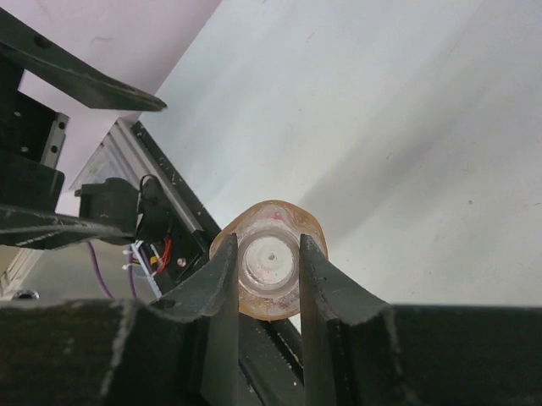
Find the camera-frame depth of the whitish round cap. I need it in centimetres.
15.3
